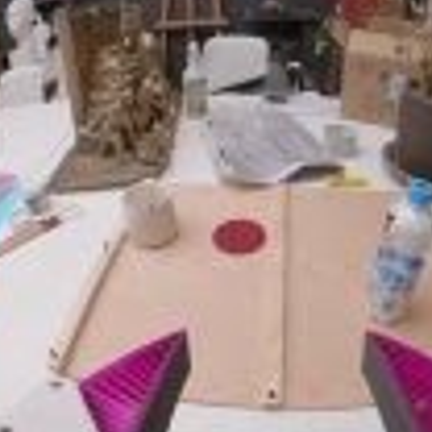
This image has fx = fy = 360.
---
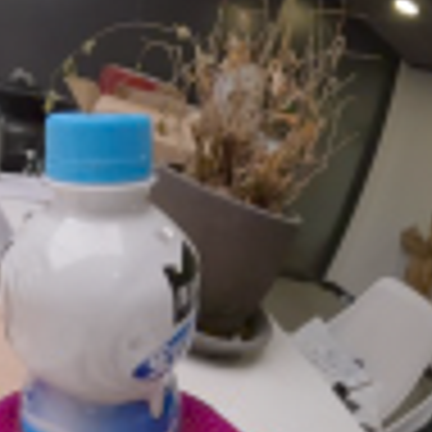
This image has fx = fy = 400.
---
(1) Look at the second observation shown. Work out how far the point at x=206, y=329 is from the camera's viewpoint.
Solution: Somewhere near 528 millimeters.
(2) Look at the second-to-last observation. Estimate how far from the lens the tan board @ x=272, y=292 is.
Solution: 493 millimeters or so.
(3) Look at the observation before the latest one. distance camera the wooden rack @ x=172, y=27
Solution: It's about 2334 millimeters away.
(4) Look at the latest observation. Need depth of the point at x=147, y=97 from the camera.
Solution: Depth: 930 millimeters.
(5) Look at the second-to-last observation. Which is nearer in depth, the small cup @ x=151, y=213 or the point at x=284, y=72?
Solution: The small cup @ x=151, y=213, by the look of it.
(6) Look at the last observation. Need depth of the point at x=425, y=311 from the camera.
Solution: 1179 millimeters or so.
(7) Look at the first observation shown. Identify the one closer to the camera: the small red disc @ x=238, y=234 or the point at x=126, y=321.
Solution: That's the point at x=126, y=321.
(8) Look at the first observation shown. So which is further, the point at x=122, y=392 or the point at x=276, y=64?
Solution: The point at x=276, y=64 is further.
